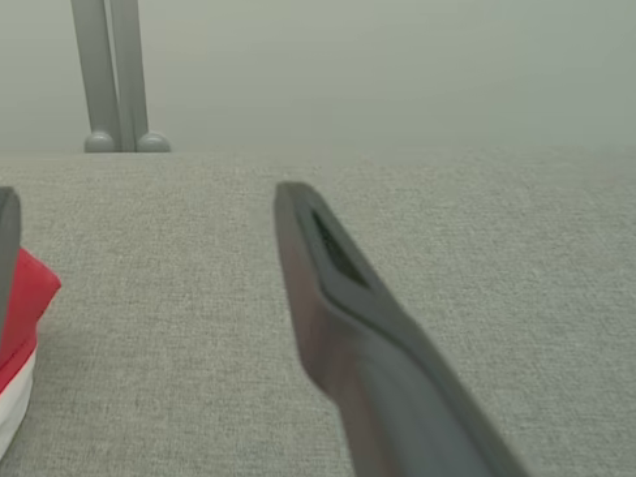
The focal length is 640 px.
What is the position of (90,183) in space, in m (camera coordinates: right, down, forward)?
(-0.151, -0.036, 0.422)

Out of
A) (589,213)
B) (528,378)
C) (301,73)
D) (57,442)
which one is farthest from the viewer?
(301,73)

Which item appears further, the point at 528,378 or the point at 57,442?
the point at 528,378

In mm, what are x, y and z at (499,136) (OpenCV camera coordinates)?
(194, -116, 791)

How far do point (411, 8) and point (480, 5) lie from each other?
0.07 metres

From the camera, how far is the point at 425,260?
0.37m

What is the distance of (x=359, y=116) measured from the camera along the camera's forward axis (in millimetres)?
764

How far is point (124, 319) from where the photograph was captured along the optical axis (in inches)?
12.26

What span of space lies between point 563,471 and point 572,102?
1.885 feet

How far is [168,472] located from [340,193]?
0.22m

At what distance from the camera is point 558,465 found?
0.918 feet

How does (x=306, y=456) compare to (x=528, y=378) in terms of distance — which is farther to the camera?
(x=528, y=378)

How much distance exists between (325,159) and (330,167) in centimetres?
1.4

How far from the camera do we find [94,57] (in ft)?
2.29

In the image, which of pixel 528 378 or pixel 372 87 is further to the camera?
pixel 372 87

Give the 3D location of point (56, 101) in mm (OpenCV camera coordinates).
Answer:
(-307, -163, 725)

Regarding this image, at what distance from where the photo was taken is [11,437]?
0.25 meters

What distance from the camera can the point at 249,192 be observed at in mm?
425

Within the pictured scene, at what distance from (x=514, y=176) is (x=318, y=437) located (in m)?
0.26

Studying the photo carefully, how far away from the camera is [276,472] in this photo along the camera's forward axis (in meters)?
0.26

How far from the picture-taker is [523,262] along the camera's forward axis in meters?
0.38

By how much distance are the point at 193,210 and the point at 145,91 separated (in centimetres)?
38.1

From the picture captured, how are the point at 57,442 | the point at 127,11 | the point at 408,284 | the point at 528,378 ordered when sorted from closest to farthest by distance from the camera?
the point at 57,442
the point at 528,378
the point at 408,284
the point at 127,11
